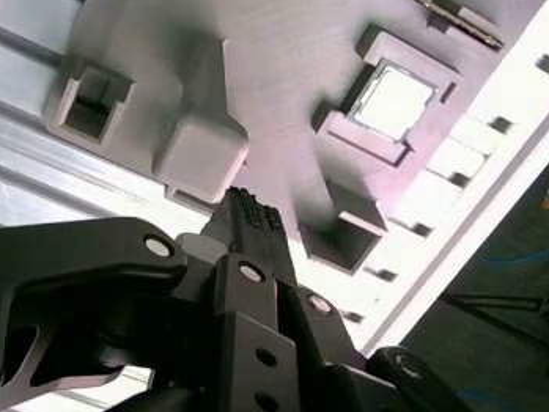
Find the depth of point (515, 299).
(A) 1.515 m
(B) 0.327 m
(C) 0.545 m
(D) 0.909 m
(A) 1.515 m
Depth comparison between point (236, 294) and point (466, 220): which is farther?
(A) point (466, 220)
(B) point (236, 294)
(A) point (466, 220)
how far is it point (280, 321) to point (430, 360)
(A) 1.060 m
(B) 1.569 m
(B) 1.569 m
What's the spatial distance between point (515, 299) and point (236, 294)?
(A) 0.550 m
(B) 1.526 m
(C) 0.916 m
(B) 1.526 m
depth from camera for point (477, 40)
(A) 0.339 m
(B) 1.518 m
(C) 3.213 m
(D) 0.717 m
(A) 0.339 m
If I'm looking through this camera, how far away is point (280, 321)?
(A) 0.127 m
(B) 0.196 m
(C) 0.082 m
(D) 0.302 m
(A) 0.127 m
